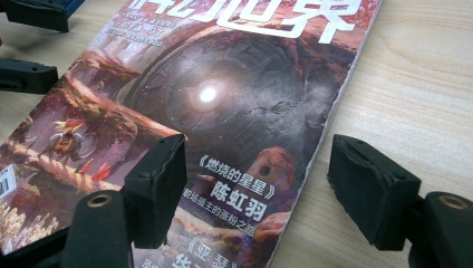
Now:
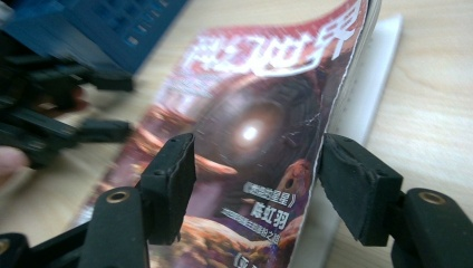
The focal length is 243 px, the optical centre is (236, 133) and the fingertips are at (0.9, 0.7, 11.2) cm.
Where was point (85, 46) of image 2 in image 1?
out of view
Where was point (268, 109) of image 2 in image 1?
[231, 70]
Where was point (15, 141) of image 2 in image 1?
out of view
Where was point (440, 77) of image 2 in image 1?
[420, 50]
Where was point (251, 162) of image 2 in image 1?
[208, 130]
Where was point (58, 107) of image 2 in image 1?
out of view
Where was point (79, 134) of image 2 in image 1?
out of view
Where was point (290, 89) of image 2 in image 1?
[261, 52]
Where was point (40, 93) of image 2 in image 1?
out of view
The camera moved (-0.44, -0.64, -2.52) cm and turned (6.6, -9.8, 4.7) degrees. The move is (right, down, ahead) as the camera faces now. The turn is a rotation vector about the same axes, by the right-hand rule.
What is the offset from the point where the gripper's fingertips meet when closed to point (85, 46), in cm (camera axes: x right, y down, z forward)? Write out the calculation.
Match in image 1: out of view, so can't triangulate
Estimated depth ~ 26.9 cm
Right of the camera ~ -16.9 cm
Down from the camera ~ -9.8 cm
From the fingertips = (right, down, depth) - fingertips = (-16.9, -9.8, 26.9) - (0.9, 0.7, 11.2) = (-17.8, -10.5, 15.7) cm
Would closing now pinch that exact spot? no
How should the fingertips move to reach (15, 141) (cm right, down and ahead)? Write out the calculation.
Match in image 1: out of view, so can't triangulate
Estimated depth ~ 18.0 cm
Right of the camera = (x - centre x) * depth / focal length = (15 - 236) * 18.0 / 243 = -16.4 cm
Down from the camera = (y - centre y) * depth / focal length = (141 - 133) * 18.0 / 243 = 0.6 cm
From the fingertips = (right, down, depth) - fingertips = (-16.4, 0.6, 18.0) - (0.9, 0.7, 11.2) = (-17.3, -0.1, 6.8) cm
Would closing now pinch that exact spot? no
